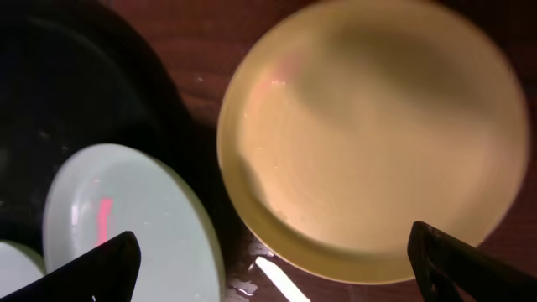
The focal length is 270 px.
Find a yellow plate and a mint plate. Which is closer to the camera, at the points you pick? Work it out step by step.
Yellow plate: at (377, 143), depth ~ 18.6 cm
Mint plate: at (126, 218), depth ~ 22.8 cm
Comparison: 18.6 < 22.8
Closer to the camera: yellow plate
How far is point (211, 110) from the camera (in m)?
0.211
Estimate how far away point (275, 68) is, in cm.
19.2
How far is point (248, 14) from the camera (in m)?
0.195
